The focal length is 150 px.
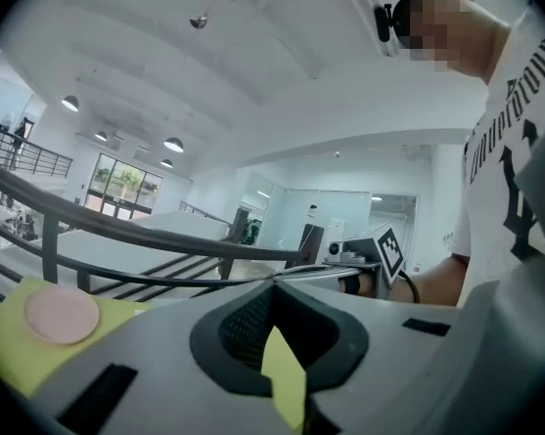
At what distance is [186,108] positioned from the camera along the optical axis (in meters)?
3.256

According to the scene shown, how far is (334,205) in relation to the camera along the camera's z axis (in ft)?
11.031

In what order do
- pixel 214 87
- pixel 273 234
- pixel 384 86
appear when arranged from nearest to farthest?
pixel 384 86 → pixel 214 87 → pixel 273 234

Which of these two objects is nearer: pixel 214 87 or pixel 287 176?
pixel 214 87

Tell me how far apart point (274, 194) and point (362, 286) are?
4285 mm

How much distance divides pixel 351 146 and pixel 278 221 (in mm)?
3288

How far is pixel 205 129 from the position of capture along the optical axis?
4.118m

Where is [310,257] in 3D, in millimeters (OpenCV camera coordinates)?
(366, 392, 1389)

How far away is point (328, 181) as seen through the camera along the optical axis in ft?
11.643

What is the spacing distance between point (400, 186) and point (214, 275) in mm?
3938

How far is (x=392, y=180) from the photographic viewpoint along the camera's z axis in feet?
8.189

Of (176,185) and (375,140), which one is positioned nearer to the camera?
(375,140)

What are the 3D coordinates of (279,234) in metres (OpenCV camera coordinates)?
(0.198, 0.489, 4.298)

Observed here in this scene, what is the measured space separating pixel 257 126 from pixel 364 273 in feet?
10.159

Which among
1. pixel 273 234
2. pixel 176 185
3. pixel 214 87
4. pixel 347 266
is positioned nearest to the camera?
pixel 347 266

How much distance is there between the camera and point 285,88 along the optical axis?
2259mm

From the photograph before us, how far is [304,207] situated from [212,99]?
3.721 meters

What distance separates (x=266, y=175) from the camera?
13.468 feet

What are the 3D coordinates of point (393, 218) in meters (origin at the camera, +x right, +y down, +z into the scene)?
(4.537, 0.124, 4.602)

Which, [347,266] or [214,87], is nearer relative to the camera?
[347,266]

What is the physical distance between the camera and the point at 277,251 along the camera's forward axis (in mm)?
1080

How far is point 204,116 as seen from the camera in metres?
3.485

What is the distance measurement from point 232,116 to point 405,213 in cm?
665.1
